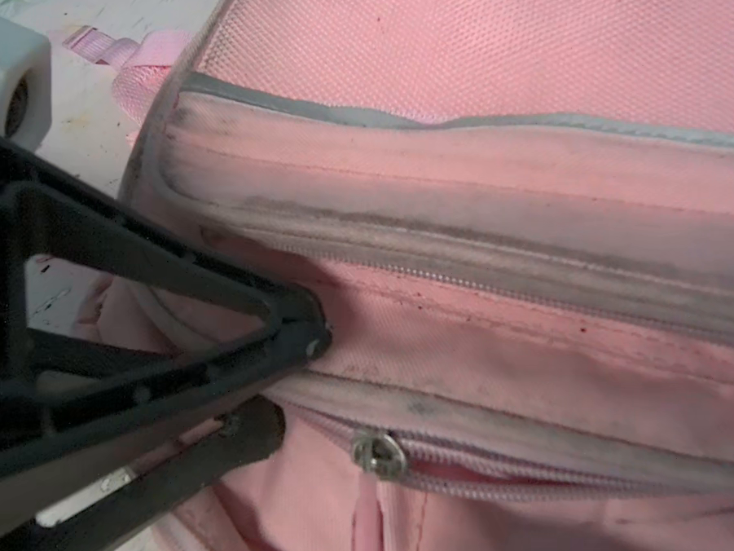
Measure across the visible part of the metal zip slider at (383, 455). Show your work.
Actual span ≈ 1.5 cm
Edges: (352, 441), (409, 467)
Apparent span = √((409 - 352)² + (467 - 441)²) = 63 px
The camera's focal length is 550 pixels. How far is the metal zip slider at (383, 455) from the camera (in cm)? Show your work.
Distance = focal length × actual span / apparent span = 550 × 1.5 / 63 = 13.1 cm
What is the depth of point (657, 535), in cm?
13.1
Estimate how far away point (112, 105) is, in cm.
38.9
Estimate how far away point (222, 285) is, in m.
0.133
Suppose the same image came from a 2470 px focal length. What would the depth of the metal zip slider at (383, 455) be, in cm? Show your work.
Distance = focal length × actual span / apparent span = 2470 × 1.5 / 63 = 58.8 cm
